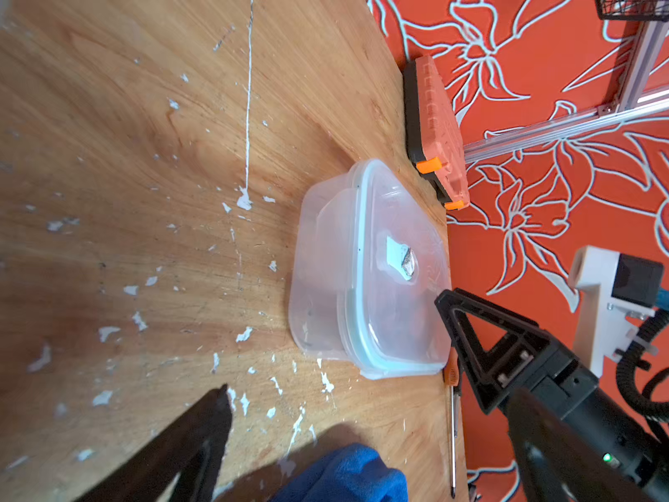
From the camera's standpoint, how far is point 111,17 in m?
0.137

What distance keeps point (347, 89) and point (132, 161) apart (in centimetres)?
24.9

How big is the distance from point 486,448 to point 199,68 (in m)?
0.720

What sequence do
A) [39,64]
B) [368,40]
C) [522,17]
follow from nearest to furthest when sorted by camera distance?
[39,64] < [368,40] < [522,17]

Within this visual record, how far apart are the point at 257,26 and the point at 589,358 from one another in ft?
1.078

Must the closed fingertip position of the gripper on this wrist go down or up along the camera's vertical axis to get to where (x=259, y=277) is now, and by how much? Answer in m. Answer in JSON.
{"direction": "up", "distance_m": 0.032}

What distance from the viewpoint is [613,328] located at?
0.580ft

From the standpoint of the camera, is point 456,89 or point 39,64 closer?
point 39,64

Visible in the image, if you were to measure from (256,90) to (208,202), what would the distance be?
0.299 ft

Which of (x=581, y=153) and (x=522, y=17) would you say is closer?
(x=522, y=17)

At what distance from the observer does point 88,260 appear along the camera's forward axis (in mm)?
121

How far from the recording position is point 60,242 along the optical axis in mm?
116

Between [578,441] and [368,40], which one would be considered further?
[368,40]

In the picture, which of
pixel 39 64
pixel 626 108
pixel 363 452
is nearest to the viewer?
pixel 39 64

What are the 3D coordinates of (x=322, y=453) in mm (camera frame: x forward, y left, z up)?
(214, 7, -140)

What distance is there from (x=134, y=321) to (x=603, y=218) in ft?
2.478

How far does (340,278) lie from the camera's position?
171 millimetres

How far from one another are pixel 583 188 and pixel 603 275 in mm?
531

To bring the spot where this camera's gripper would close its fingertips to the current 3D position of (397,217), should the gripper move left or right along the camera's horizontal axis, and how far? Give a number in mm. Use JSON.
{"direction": "right", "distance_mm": 39}

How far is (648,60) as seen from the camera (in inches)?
16.30

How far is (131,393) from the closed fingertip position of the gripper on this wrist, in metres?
0.099

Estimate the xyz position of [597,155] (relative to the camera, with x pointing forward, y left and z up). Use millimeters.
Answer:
(549, -578, 196)

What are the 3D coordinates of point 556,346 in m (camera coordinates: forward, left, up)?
(0.167, -0.143, -0.057)

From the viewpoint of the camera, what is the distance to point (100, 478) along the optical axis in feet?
0.384

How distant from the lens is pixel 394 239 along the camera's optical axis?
20.5 centimetres

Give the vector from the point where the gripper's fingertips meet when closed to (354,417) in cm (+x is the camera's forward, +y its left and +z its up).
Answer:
(15.6, -0.9, -9.0)

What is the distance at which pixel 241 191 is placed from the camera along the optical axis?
18.3cm
